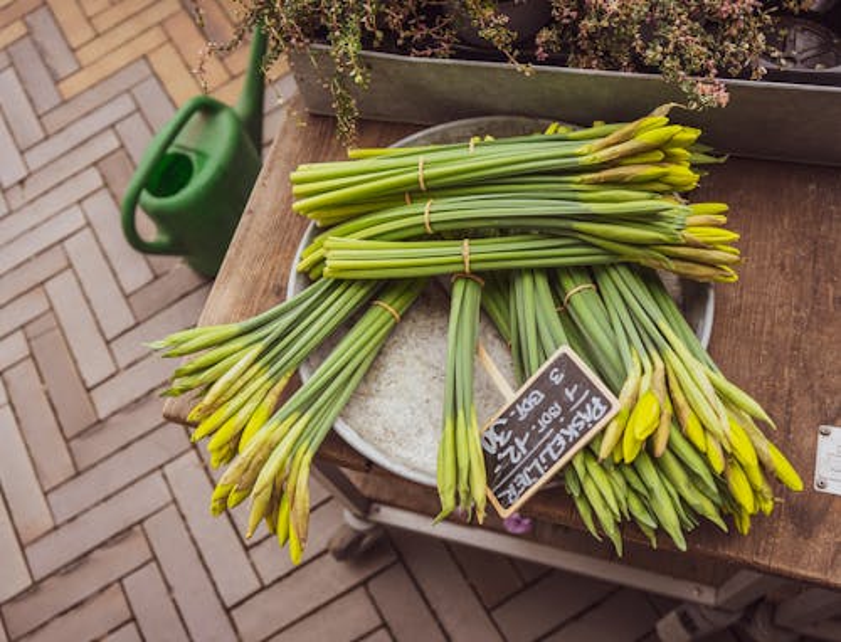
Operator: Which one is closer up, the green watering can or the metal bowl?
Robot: the metal bowl
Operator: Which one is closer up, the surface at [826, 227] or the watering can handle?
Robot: the surface at [826, 227]
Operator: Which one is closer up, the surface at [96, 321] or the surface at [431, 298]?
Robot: the surface at [431, 298]
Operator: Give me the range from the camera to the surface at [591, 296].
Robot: 35.9 inches
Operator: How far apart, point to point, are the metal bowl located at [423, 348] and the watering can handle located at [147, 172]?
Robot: 19.0 inches
